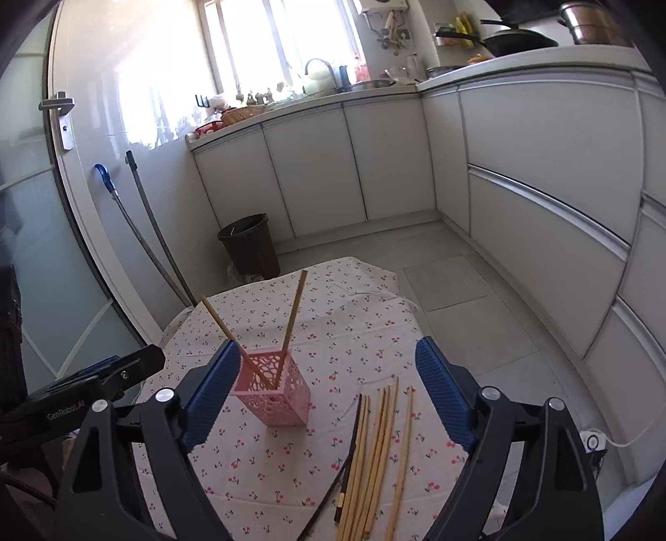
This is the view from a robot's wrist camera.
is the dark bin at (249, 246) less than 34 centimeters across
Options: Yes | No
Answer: Yes
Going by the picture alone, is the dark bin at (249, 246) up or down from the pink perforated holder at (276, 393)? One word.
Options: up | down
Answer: up
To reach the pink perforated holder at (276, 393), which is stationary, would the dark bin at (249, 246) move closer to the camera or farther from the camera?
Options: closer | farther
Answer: closer
